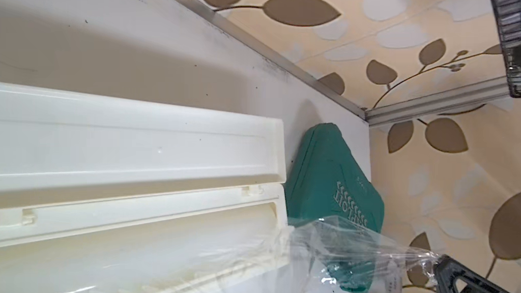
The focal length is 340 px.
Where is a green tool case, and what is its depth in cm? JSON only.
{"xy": [328, 187], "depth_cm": 54.8}
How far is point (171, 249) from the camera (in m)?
0.30
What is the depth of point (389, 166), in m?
0.84
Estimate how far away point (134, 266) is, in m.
0.27
